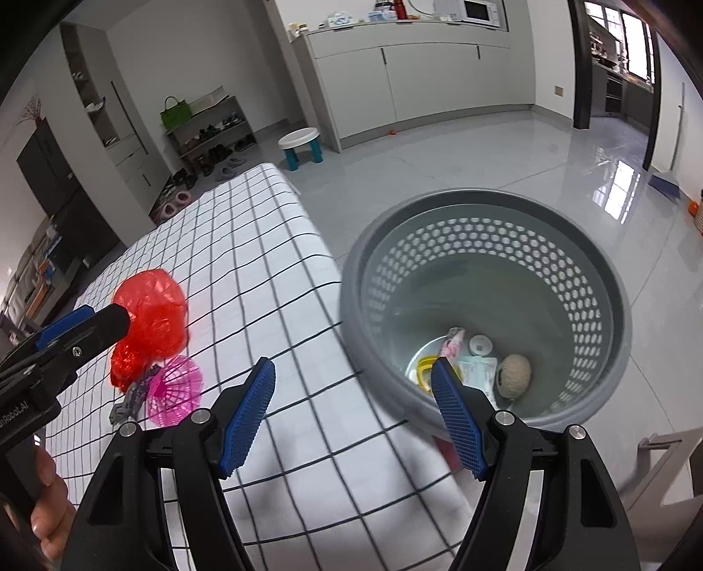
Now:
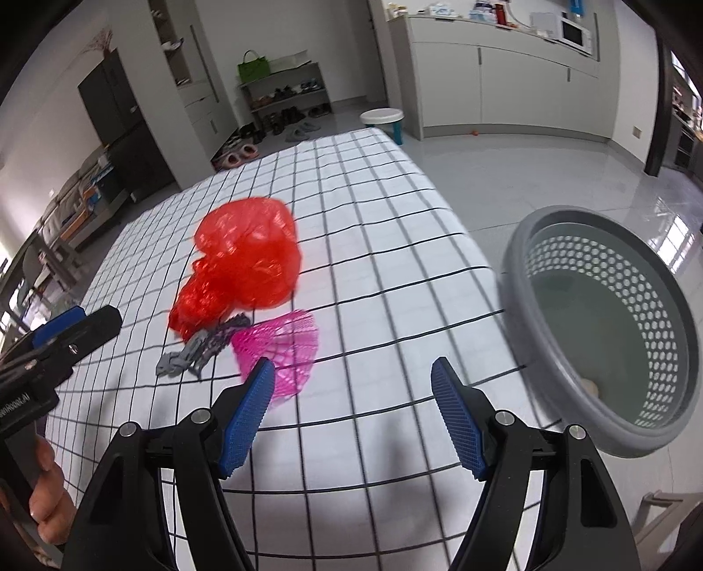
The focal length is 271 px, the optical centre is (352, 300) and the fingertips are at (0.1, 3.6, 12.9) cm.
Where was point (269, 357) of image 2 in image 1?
[176, 395]
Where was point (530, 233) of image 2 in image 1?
[377, 233]
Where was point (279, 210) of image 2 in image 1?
[159, 278]
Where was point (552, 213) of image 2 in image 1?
[410, 204]
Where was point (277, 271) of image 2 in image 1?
[167, 327]
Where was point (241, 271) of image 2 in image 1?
[144, 332]
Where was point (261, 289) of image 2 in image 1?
[162, 343]
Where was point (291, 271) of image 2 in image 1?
[176, 325]
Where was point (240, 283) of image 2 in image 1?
[146, 342]
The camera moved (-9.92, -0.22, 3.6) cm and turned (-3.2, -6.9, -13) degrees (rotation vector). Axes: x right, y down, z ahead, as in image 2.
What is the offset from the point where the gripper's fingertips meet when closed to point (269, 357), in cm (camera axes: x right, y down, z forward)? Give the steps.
Match in image 1: (176, 395)
Lens distortion: too large to triangulate
Estimated depth ≈ 20.2 cm
Right of the camera ≈ -6.6 cm
Down from the camera ≈ 4.5 cm
From the fingertips = (right, down, depth) − fingertips = (-6.6, 4.5, 20.2) − (0.1, 3.6, 12.9) = (-6.7, 0.9, 7.3) cm
Would the fingertips close on that exact spot? no
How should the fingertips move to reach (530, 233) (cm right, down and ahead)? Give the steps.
Match in image 1: (377, 233)
Lens distortion: too large to triangulate
Estimated depth ≈ 19.9 cm
Right of the camera ≈ 15.9 cm
Down from the camera ≈ -6.0 cm
From the fingertips = (right, down, depth) − fingertips = (15.9, -6.0, 19.9) − (0.1, 3.6, 12.9) = (15.8, -9.6, 7.0) cm
Would the fingertips close on that exact spot? no
